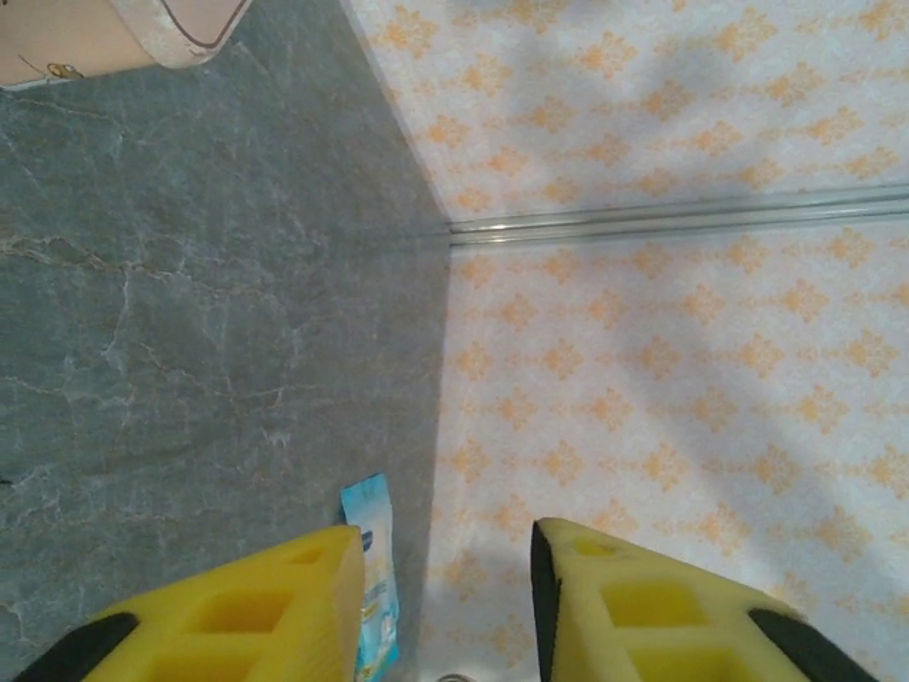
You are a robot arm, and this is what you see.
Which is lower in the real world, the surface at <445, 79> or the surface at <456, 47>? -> the surface at <445, 79>
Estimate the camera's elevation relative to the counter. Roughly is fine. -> 21cm
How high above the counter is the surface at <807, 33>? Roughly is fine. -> 40cm
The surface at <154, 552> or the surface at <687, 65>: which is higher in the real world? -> the surface at <687, 65>
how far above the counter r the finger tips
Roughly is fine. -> 18cm
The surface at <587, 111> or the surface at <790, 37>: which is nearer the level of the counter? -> the surface at <587, 111>
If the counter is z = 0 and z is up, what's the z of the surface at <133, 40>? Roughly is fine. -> 7cm
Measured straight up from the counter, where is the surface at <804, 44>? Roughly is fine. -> 40cm
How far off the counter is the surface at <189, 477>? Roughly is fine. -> 0cm
